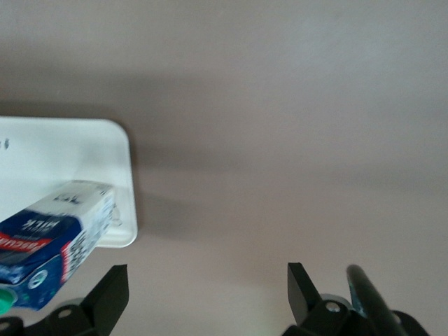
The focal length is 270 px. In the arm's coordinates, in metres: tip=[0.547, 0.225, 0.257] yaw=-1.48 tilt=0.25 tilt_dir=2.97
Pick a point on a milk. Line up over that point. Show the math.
Milk: pixel (57, 245)
Where the gripper would land: (227, 149)
Error right in the image: about -0.174 m
Error up in the image: about -0.059 m
Image right, in the arm's axes = (cos(yaw), sin(yaw)) = (cos(-1.48), sin(-1.48)) = (0.091, -0.996)
Image up, in the arm's axes = (-sin(yaw), cos(yaw)) = (0.996, 0.091)
Move = error right * image right + error up * image up = -0.174 * (0.091, -0.996) + (-0.059) * (0.996, 0.091) = (-0.075, 0.168) m
Goal = tip + move = (0.547, 0.225) + (-0.075, 0.168) = (0.472, 0.393) m
Length of the move = sqrt((-0.075)^2 + 0.168^2) = 0.184 m
Lined up to begin with (within 0.02 m)? 0.184 >= 0.02, so no
